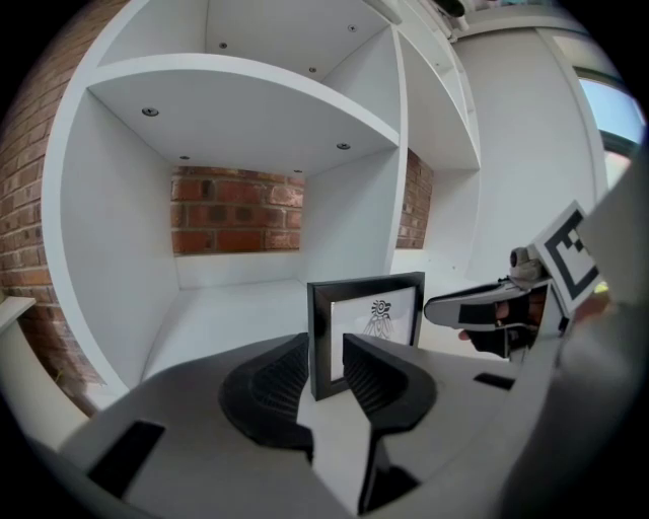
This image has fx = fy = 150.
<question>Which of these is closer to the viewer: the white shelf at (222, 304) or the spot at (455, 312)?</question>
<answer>The spot at (455, 312).</answer>
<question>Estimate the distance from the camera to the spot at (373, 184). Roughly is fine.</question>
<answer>6 inches.</answer>
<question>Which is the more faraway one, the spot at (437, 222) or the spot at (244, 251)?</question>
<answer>The spot at (437, 222).</answer>
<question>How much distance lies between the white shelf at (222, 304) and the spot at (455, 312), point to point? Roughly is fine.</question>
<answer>12 inches.</answer>
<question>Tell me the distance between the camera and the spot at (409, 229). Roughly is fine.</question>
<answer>30 inches.</answer>
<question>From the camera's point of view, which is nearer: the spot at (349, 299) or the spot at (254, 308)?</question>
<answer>The spot at (349, 299).</answer>
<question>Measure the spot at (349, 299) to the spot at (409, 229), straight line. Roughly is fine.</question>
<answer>32 inches.</answer>
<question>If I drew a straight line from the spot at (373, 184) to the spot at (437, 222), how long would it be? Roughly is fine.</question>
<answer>29 inches.</answer>
